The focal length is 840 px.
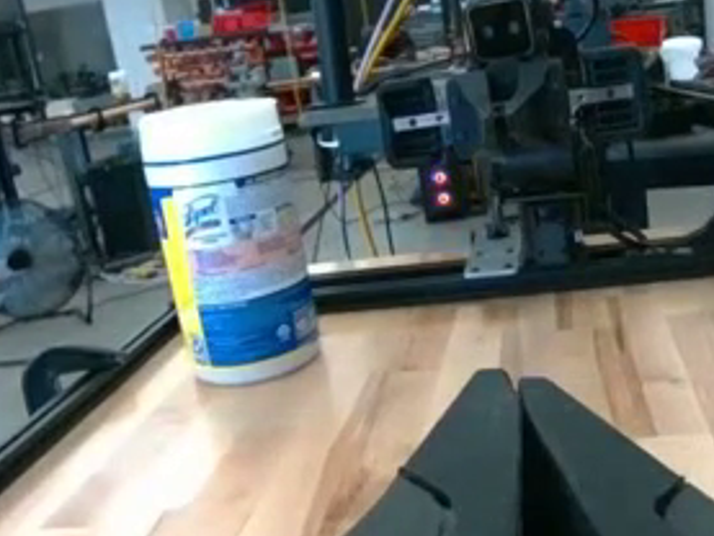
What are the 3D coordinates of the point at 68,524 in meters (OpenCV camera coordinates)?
(-0.147, 0.132, 0.448)

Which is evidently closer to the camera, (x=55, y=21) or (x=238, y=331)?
(x=238, y=331)

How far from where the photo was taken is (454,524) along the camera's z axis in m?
0.066

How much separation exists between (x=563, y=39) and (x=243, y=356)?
310 millimetres

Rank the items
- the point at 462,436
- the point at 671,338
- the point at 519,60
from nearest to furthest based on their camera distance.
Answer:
the point at 462,436
the point at 671,338
the point at 519,60

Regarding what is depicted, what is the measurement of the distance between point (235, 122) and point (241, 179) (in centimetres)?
3.8

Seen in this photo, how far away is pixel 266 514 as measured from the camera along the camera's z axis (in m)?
0.416

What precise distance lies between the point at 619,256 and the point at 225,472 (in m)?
0.342

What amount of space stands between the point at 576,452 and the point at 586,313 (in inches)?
18.87

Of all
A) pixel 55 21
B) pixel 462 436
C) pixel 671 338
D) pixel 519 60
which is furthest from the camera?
pixel 55 21

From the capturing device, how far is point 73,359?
25.41 inches

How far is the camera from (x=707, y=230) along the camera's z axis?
2.009 feet

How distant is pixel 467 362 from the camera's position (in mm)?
516

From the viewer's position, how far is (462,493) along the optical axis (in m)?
0.072

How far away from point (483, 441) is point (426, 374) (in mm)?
435

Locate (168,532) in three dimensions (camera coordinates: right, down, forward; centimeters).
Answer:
(-9.1, 13.0, 42.2)

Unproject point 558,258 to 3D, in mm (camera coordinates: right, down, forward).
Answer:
(157, -7, 636)

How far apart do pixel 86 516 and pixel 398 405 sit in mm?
175

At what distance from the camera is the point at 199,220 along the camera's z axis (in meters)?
0.563

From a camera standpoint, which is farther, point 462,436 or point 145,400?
point 145,400

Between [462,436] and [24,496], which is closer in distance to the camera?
[462,436]

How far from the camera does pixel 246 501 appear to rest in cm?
43.2

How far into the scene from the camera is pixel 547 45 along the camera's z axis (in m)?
0.568
